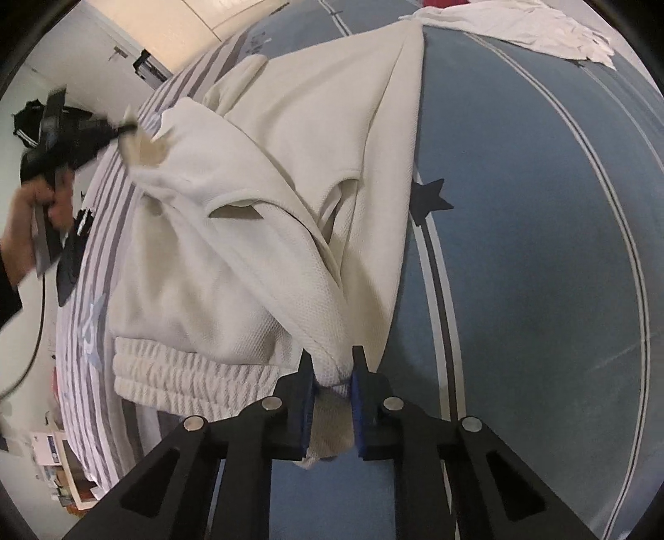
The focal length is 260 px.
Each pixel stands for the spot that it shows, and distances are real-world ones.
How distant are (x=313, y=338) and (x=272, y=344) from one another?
0.040 m

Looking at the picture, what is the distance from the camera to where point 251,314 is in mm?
138

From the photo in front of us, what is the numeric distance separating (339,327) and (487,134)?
206 mm

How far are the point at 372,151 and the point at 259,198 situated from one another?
9.6 cm

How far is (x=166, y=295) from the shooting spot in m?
0.153

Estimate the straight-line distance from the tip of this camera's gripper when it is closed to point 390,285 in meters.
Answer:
0.056

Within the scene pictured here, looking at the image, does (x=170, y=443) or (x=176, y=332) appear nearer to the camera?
(x=170, y=443)

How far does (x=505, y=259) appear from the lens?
0.148 metres

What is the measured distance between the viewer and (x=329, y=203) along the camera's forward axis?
160 millimetres

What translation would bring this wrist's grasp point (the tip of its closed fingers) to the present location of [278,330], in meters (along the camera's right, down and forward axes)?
(-0.030, -0.012, 0.008)

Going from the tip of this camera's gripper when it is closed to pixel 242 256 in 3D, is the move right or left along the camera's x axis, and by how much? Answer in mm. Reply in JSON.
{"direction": "left", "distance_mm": 50}

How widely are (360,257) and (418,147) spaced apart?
0.114 meters

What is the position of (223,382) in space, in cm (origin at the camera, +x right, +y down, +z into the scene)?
(-6.5, 5.9, 13.8)

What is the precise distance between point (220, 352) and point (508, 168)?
24.8 cm

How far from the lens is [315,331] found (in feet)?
0.361

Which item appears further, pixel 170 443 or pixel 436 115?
pixel 436 115

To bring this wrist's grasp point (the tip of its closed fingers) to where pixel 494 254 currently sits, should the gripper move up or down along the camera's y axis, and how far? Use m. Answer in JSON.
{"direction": "up", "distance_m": 0.058}

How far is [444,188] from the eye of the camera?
16.9cm

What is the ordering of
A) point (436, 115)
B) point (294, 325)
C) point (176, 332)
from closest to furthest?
point (294, 325)
point (176, 332)
point (436, 115)

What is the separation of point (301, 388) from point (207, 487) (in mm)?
50

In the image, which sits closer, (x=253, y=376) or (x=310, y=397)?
(x=310, y=397)

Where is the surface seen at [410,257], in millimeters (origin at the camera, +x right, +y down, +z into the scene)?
(53, -18, 165)

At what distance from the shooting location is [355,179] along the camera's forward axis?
162mm

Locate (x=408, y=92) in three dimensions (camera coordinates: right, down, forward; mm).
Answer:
(75, -185, 187)

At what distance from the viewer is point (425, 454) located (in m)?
0.055

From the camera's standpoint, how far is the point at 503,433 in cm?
12.3

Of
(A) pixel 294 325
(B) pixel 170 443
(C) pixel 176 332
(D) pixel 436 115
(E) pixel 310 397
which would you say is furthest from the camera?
(D) pixel 436 115
